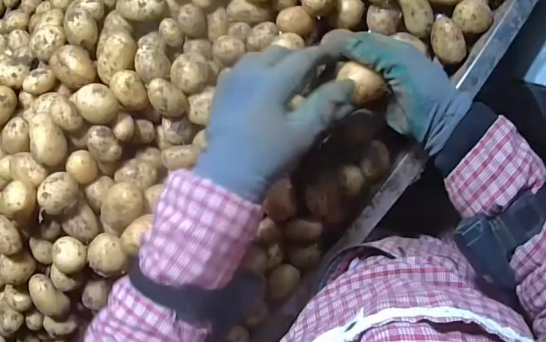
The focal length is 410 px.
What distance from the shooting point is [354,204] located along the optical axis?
0.502 metres

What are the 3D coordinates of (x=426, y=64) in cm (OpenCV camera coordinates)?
(14.4, -10.3, 35.6)

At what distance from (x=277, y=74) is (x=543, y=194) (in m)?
0.259

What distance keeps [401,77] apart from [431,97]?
0.032m

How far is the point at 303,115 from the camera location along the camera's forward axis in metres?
0.335

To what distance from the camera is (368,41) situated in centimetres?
37.2

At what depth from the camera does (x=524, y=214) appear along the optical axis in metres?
0.313

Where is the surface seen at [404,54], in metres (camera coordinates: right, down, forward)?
(0.125, -0.113, 0.362)

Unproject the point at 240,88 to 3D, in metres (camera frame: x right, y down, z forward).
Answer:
(-0.026, -0.070, 0.339)

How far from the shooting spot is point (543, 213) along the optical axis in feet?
1.010

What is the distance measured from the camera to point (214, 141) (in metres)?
0.345

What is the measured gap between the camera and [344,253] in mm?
473

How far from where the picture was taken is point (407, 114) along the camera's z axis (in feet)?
1.220

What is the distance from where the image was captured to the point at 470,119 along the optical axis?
335 mm
